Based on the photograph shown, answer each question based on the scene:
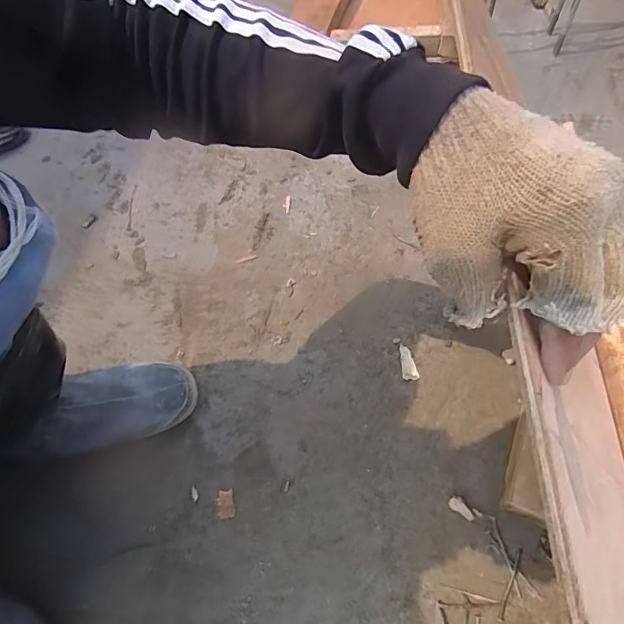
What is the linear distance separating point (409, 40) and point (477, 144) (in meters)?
0.075

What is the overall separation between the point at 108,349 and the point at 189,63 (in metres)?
0.479

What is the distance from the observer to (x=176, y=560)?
49.6 cm

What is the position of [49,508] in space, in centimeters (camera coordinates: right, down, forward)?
(-30.1, 22.5, 50.4)

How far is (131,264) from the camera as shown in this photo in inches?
27.87

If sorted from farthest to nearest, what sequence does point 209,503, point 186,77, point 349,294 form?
point 349,294, point 209,503, point 186,77

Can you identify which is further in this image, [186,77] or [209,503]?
[209,503]

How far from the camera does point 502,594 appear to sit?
0.464 m

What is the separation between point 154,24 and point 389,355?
467mm

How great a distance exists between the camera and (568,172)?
0.173 metres

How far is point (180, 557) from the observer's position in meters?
0.497

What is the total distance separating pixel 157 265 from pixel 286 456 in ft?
1.214

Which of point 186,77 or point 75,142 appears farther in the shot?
point 75,142

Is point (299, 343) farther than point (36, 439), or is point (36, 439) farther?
point (299, 343)

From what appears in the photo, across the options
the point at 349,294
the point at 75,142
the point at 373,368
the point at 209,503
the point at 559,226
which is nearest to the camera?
the point at 559,226

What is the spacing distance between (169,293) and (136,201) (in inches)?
8.41

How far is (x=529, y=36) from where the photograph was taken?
101.3 cm

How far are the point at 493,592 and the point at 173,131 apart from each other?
1.753 ft

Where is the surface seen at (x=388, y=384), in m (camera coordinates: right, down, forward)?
(0.103, 0.098, 0.593)

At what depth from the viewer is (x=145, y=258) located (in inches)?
28.10

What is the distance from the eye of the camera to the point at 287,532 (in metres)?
0.509

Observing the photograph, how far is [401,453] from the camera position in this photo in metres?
0.544

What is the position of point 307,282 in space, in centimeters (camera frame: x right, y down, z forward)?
(-0.7, -4.6, 68.3)
